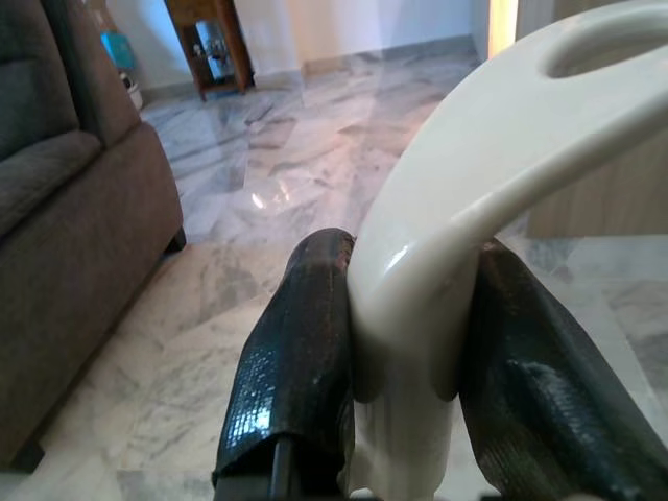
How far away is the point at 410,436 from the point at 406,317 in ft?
0.109

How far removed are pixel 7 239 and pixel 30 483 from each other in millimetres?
527

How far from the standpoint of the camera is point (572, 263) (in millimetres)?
1080

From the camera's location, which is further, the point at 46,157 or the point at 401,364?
the point at 46,157

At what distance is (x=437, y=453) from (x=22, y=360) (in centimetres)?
102.5

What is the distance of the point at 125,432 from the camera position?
95.8 centimetres

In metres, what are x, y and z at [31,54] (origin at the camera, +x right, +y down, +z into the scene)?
(-0.663, -0.420, 0.922)

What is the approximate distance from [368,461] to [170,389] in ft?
3.502

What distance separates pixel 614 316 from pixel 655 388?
0.551 feet

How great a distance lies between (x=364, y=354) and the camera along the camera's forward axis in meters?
0.067

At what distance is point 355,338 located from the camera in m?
0.067

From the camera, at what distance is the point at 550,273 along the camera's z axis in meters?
1.067

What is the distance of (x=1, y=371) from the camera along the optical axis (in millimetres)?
820

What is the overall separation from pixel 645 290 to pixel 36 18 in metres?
1.505

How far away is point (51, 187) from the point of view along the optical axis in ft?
3.015

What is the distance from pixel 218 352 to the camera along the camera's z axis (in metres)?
1.090

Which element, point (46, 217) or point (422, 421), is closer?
point (422, 421)

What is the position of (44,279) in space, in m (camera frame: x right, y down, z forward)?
(-0.619, 0.070, 0.898)

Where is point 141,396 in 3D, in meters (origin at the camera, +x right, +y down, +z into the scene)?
(-0.471, 0.366, 1.028)

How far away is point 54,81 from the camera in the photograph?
96.8cm

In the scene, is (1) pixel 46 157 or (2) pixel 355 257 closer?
(2) pixel 355 257
